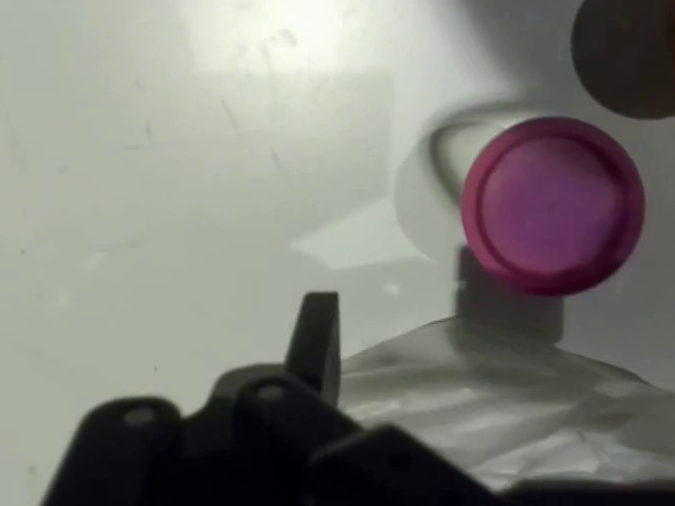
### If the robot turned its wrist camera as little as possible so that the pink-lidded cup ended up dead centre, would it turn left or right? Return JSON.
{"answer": "right"}

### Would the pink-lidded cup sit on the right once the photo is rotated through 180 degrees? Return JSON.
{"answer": "no"}

